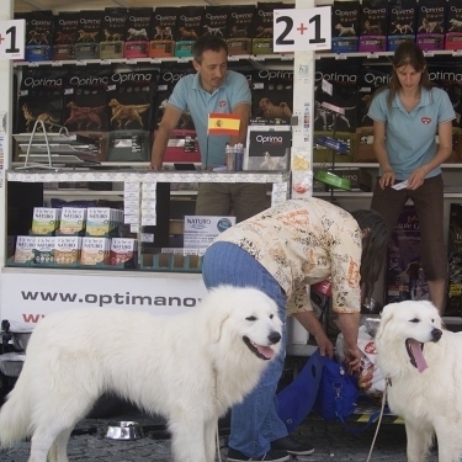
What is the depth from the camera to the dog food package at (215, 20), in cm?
806.2
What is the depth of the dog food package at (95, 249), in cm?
584.4
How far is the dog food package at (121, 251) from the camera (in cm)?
582.4
